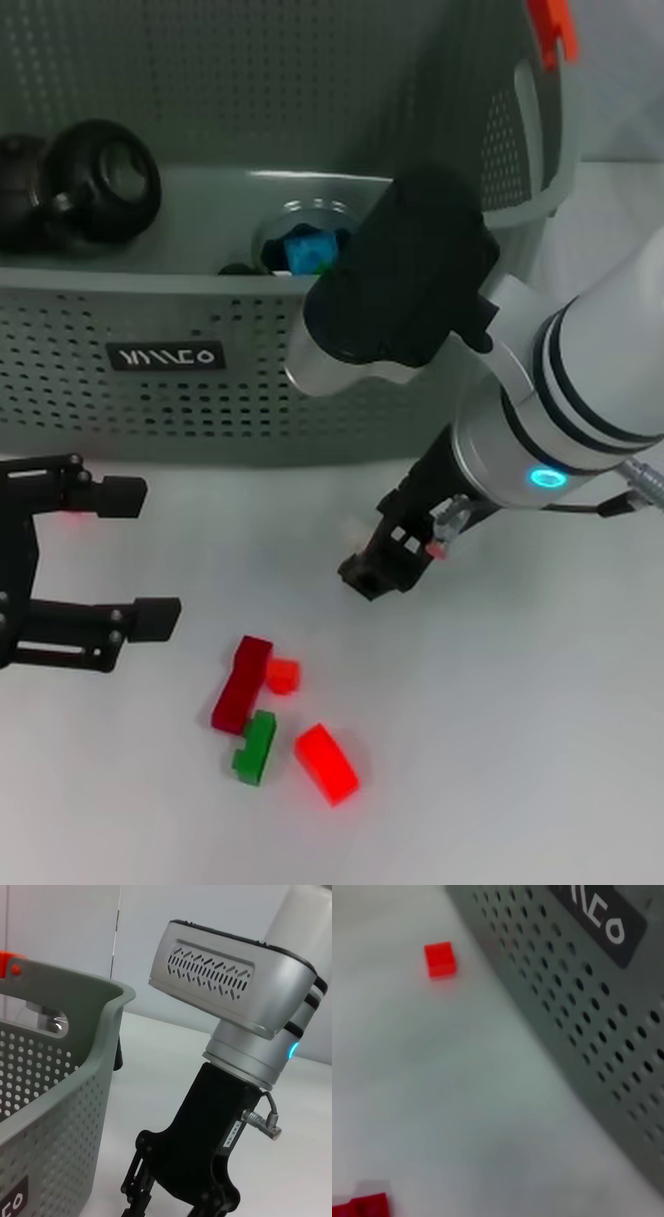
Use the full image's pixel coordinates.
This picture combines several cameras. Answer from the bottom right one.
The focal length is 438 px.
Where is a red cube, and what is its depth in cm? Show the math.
Location: (439, 960)
Edge pixels: (438, 943), (443, 978)
Span in pixels = sqrt((443 - 438)**2 + (978 - 943)**2) = 35 px
True span ~ 2.0 cm
Depth = focal length * true span / span in pixels = 438 * 2.0 / 35 = 25.0 cm
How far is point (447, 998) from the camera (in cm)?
24.5
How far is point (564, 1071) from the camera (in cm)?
21.8
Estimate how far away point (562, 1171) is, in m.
0.209
